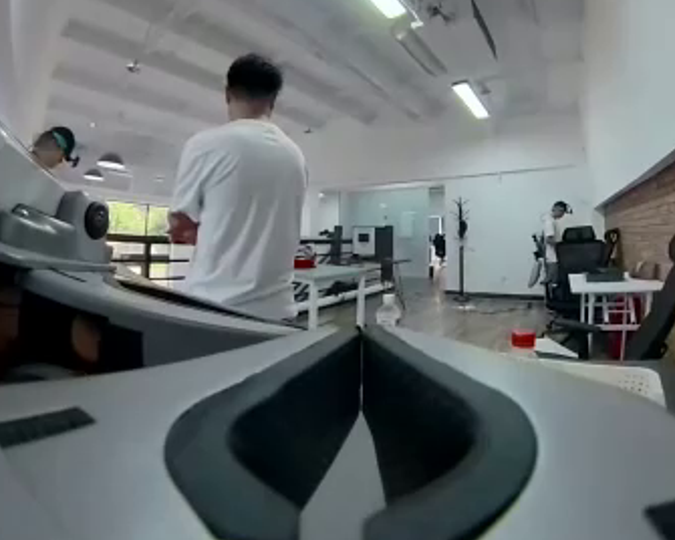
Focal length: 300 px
The depth of pixel 466,111 minus the depth of pixel 212,67 comes out to 97 cm.
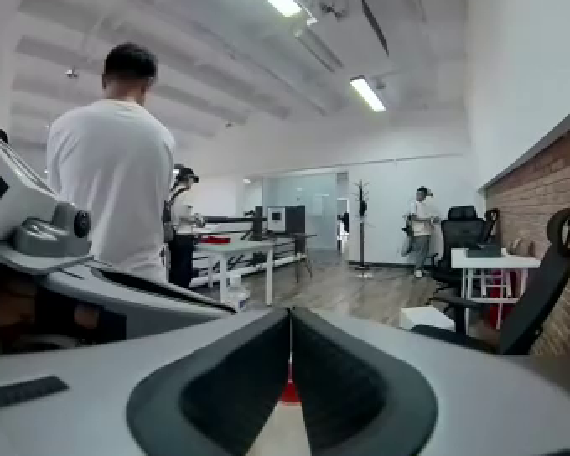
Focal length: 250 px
The depth of pixel 440,129 minus the depth of pixel 84,143 comes out to 346 cm.
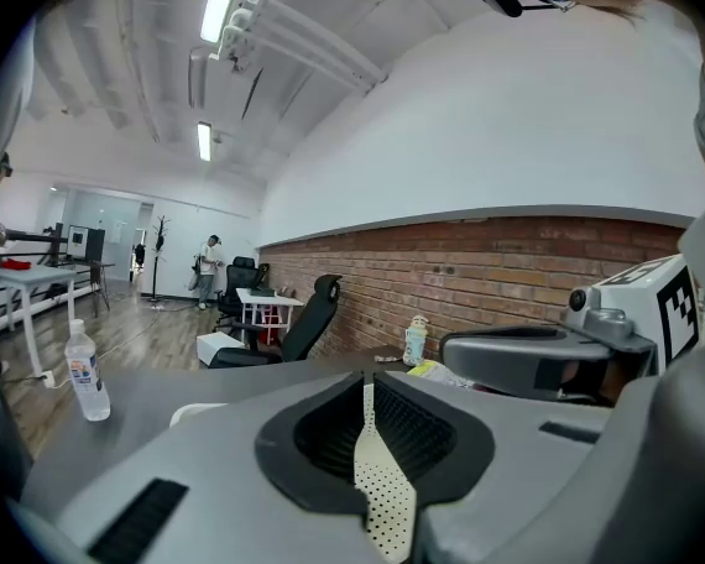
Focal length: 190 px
The depth of pixel 224,189 minus the depth of pixel 218,322 comes out to 99 cm.
